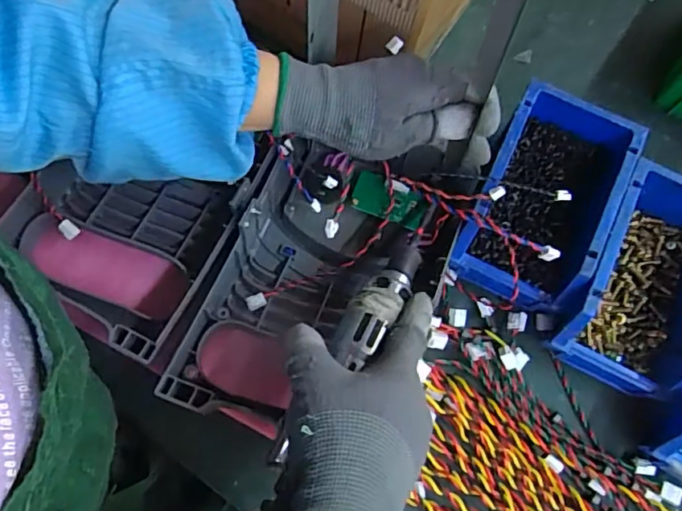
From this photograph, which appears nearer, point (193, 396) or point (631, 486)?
point (193, 396)

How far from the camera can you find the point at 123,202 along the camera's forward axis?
1.525 feet

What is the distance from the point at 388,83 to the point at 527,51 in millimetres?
263

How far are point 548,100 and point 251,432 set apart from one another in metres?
0.354

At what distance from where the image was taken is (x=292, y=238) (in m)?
0.460

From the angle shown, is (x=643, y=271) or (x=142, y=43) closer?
(x=142, y=43)

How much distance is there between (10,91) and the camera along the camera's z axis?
28.4 cm

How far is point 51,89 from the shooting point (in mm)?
302

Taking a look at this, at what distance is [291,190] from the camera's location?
45.5cm

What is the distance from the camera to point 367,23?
0.432 meters

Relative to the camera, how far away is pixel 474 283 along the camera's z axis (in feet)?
1.525

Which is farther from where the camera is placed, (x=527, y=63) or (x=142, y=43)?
(x=527, y=63)

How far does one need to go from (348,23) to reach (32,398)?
351 mm

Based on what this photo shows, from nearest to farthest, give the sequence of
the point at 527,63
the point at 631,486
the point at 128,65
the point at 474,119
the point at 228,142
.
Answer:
the point at 128,65 → the point at 228,142 → the point at 474,119 → the point at 631,486 → the point at 527,63

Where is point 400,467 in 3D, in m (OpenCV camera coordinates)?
(0.030, 0.107, 0.281)

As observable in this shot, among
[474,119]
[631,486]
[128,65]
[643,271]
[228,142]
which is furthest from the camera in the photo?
[643,271]

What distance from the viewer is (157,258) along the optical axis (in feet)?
1.525

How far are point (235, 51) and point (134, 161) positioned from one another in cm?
9.3

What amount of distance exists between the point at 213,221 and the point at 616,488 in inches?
14.90

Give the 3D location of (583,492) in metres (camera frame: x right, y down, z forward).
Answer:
(0.187, 0.182, 0.426)

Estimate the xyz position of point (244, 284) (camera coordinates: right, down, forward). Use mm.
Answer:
(-76, 23, 440)

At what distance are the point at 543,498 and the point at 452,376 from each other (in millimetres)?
112

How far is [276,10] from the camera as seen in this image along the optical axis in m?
0.484
